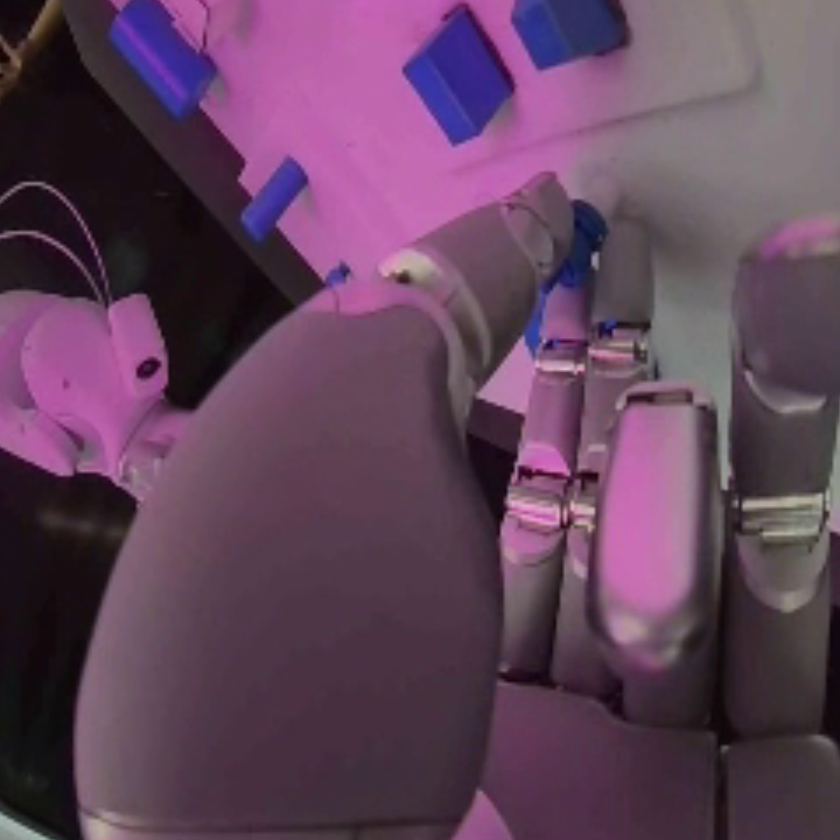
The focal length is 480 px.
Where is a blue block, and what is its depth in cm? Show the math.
Position in the image: (456, 71)
Edges: (433, 36), (489, 121)
Size in the image = sqrt((489 - 433)**2 + (121 - 36)**2) = 102 px
Physical size ~ 2.1 cm
Depth = focal length * physical size / size in the image = 480 * 2.1 / 102 = 9.9 cm
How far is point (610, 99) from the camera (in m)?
0.099
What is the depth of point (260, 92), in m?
0.220
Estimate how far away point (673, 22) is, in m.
0.076
